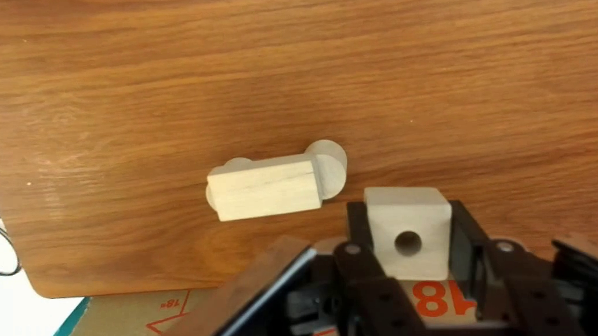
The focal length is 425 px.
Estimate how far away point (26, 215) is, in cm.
30.4
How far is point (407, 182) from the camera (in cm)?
27.5
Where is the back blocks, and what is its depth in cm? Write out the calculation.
Location: (265, 191)
Edges: (273, 158), (284, 212)
Span in pixels = √((284 - 273)² + (212 - 158)²) = 55 px
True span ≈ 3.1 cm
Depth = focal length × true span / span in pixels = 425 × 3.1 / 55 = 24.0 cm
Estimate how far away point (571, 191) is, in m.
0.270
